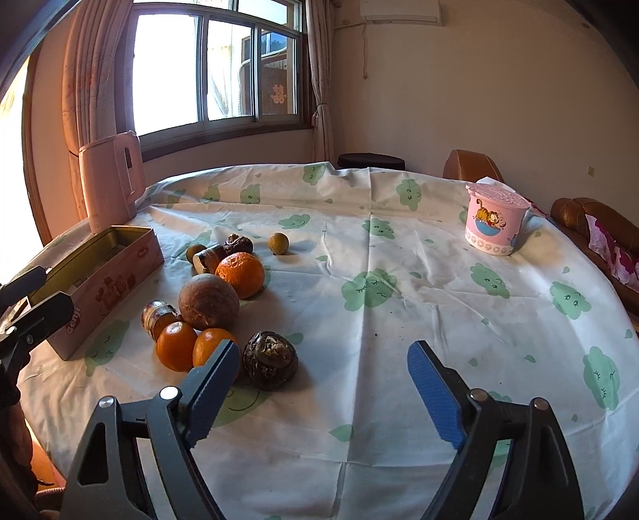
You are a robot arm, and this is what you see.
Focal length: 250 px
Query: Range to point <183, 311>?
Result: That's 15.9 centimetres.
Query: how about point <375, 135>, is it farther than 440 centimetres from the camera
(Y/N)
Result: N
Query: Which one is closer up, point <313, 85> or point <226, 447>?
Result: Point <226, 447> is closer to the camera.
